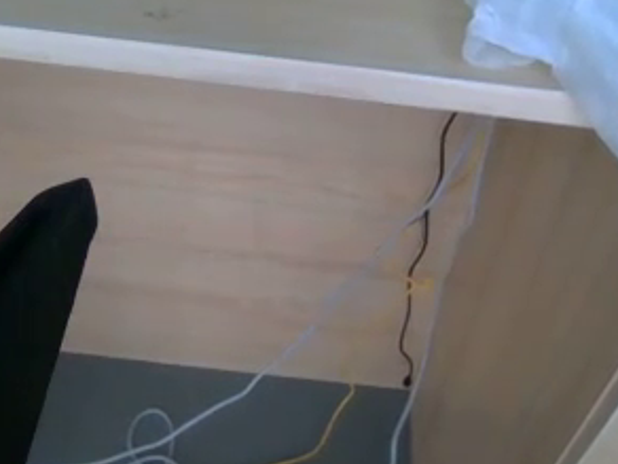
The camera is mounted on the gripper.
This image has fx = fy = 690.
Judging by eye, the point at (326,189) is 94.5 centimetres from the camera.
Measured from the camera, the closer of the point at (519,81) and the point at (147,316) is the point at (519,81).
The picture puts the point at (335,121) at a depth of 87.1 centimetres.
